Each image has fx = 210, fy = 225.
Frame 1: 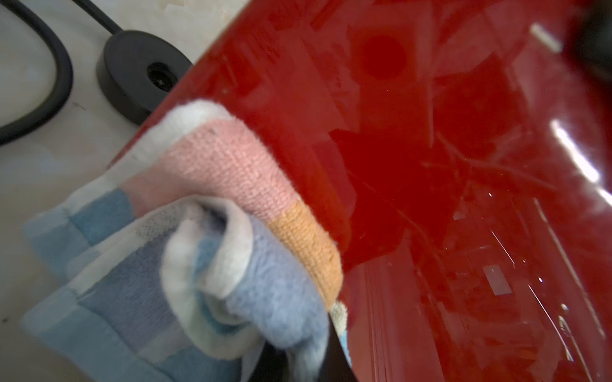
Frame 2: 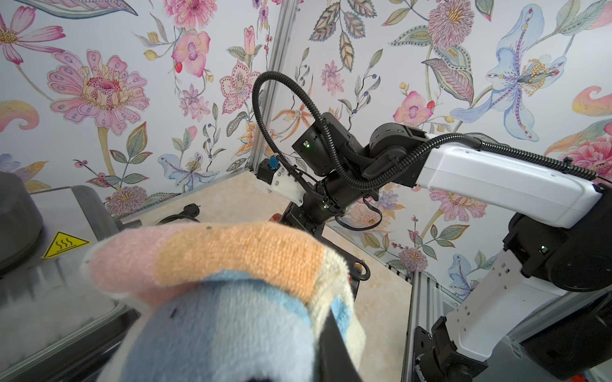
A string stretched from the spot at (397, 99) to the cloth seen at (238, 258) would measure 67.2cm.
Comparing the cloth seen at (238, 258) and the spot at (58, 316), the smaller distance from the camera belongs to the cloth seen at (238, 258).
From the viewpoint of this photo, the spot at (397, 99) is 62.0cm away.
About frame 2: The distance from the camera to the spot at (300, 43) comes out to 70.4cm.
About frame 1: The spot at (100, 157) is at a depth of 11.8cm.
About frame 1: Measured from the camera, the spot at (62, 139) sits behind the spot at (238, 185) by 4.9cm.
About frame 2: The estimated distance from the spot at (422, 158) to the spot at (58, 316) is 35.3cm.
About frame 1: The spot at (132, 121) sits 13.3cm from the camera.
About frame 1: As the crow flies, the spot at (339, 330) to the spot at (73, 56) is 18.9cm.
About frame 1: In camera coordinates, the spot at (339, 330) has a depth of 7.1cm.
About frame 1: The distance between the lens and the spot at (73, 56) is 12.1cm.
